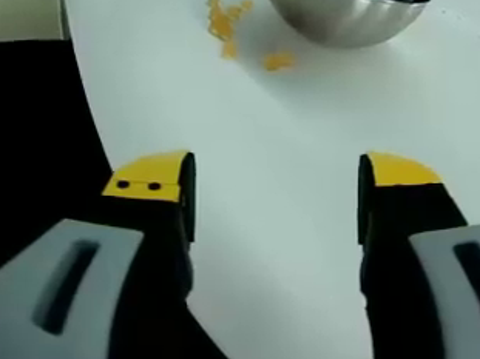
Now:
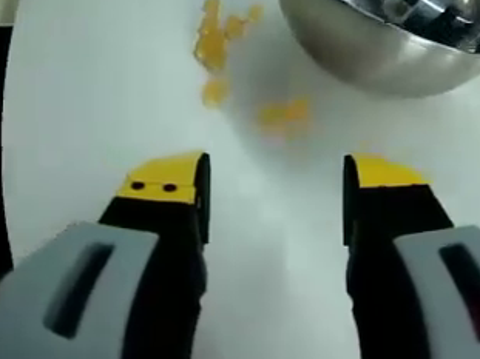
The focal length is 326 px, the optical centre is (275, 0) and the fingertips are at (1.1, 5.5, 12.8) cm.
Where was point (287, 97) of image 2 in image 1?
[279, 53]
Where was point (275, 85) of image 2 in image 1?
[270, 49]
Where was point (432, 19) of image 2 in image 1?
out of view
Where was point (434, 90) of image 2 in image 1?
[378, 38]
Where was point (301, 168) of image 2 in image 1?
[300, 100]
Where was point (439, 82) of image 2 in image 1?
[381, 32]
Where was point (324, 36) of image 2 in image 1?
[303, 10]
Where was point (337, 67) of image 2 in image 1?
[313, 32]
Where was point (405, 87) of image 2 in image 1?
[358, 35]
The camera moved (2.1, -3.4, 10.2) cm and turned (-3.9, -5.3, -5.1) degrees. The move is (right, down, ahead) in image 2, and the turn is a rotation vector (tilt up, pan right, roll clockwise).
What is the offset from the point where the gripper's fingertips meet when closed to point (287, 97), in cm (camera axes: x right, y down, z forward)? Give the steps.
Same point in image 1: (279, 53)
Lens distortion: small
Corrected for the turn = (279, 53) rotated by (3.9, 5.3, 5.1) degrees = (305, 32)
Disparity in y = 32 - 97 = -65 px
Pixels from centre = 32 - 0 = 32 px
Depth = (focal length · move down - pixels from centre · move ahead) / disparity = (326 · (-3.4) - 32 · 10.2) / (-65) = (-1108.4 - 326.4) / (-65) = -1434.8 / (-65) = 22.1 cm
Right of the camera ≈ 0.8 cm
Down from the camera ≈ 6.9 cm
Offset = (right, down, depth) - fingertips = (0.8, 6.9, 22.1) - (1.1, 5.5, 12.8) = (-0.3, 1.4, 9.3) cm
Would closing now pinch that exact spot? no
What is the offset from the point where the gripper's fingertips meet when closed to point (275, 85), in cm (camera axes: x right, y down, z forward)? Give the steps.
Same point in image 1: (270, 49)
Lens distortion: small
Corrected for the turn = (270, 49) rotated by (3.9, 5.3, 5.1) degrees = (297, 27)
Disparity in y = 27 - 85 = -58 px
Pixels from centre = 27 - 0 = 27 px
Depth = (focal length · move down - pixels from centre · move ahead) / disparity = (326 · (-3.4) - 27 · 10.2) / (-58) = (-1108.4 - 275.4) / (-58) = -1383.8 / (-58) = 23.9 cm
Right of the camera ≈ 0.0 cm
Down from the camera ≈ 6.4 cm
Offset = (right, down, depth) - fingertips = (0.0, 6.4, 23.9) - (1.1, 5.5, 12.8) = (-1.1, 0.9, 11.1) cm
Would closing now pinch that exact spot? no
